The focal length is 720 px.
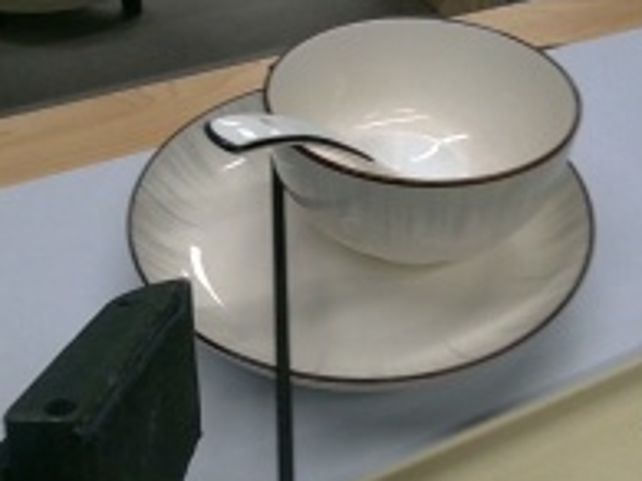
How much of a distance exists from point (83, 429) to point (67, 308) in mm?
235

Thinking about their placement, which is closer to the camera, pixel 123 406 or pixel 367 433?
pixel 123 406

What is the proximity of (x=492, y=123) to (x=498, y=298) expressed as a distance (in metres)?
0.076

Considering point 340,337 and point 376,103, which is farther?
point 376,103

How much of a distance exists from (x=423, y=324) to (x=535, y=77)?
0.108 metres

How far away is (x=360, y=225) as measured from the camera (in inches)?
9.61

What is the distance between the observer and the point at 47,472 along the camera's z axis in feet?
0.220

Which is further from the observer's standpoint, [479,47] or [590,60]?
[590,60]

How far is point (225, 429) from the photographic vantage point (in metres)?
0.244

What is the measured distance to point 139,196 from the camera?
290mm

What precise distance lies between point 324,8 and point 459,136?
5.204 ft

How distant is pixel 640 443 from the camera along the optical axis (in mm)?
231

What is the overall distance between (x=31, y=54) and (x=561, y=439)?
65.99 inches

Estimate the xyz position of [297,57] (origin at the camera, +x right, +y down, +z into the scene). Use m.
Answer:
(-0.009, -0.072, 0.288)

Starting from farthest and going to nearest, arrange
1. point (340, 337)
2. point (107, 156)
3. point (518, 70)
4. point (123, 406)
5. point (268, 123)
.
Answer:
point (107, 156) → point (518, 70) → point (340, 337) → point (268, 123) → point (123, 406)

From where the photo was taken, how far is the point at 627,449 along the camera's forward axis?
0.229m

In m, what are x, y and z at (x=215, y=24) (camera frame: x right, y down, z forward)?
(-0.248, -0.508, 1.738)

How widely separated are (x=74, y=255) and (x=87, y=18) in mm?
1627

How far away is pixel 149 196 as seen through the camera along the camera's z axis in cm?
29.5

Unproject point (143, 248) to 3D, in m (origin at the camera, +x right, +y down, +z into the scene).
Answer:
(-0.066, 0.003, 0.271)

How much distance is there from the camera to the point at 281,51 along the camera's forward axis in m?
1.648

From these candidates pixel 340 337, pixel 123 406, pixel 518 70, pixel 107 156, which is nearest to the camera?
pixel 123 406

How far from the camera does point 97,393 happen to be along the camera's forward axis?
0.233 ft
